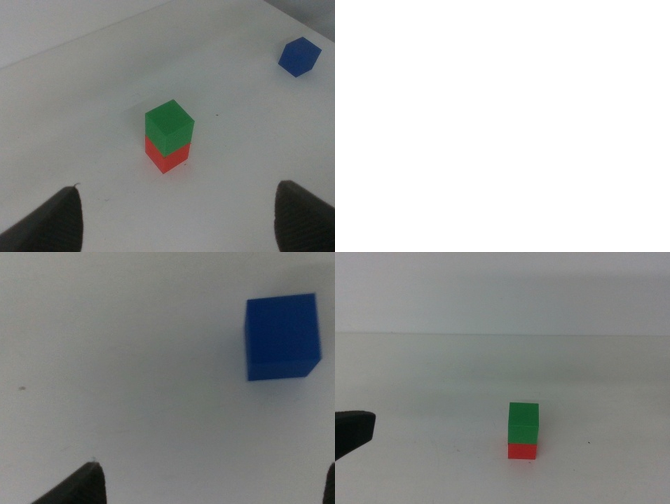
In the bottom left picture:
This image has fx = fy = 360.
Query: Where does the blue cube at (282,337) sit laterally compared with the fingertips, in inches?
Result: 2.2 in right
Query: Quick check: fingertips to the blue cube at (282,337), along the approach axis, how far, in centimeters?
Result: about 15.3 cm
